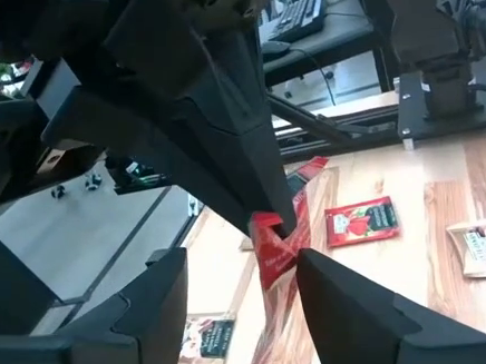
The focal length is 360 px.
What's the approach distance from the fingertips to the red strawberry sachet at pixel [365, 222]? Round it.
Approximately 0.27 m
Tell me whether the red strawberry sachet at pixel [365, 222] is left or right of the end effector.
Right
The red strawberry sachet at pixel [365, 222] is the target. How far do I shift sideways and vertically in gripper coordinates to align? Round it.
Right by 0.16 m, down by 0.11 m
